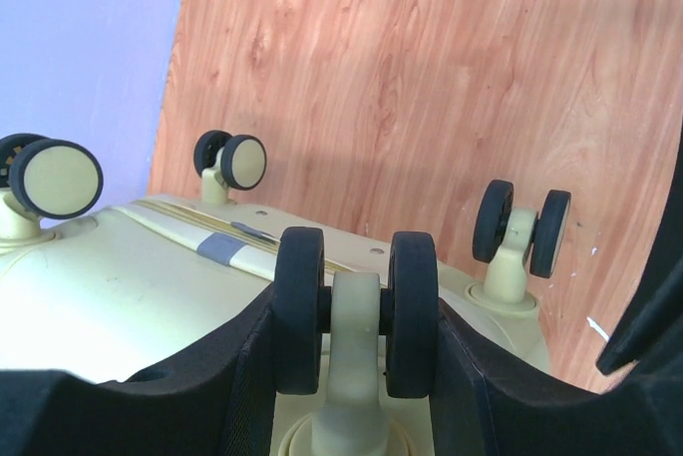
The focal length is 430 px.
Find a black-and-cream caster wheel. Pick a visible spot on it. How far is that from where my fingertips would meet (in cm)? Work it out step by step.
Where the fingertips would meet: at (364, 297), depth ~ 14.9 cm
Black-and-cream caster wheel: at (410, 314), depth ~ 11.7 cm
Forward = object depth - fingertip depth = 11.7 - 14.9 = -3.2 cm
Right of the fingertips ~ 1.3 cm
Down from the fingertips ~ 0.1 cm
Distance = sqrt(forward**2 + right**2 + down**2) = sqrt((-3.2)**2 + 1.3**2 + 0.1**2) = 3.5 cm
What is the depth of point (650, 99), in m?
0.345
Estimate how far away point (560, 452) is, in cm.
5.1
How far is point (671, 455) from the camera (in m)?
0.035
